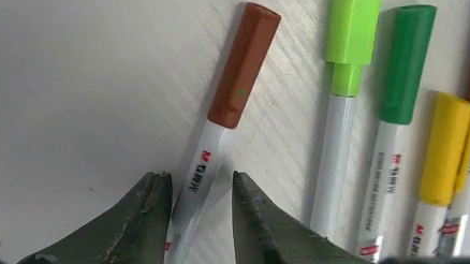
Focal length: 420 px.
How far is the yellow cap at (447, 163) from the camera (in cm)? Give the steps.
Actual size ≈ 4.1 cm
Edges: (439, 205), (460, 99)
Size in the image = √((460 - 439)² + (205 - 99)²) = 108 px
Depth = focal length × actual size / size in the image = 420 × 4.1 / 108 = 15.9 cm
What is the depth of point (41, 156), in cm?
14.5
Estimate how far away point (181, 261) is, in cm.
15.4
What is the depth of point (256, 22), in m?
0.14
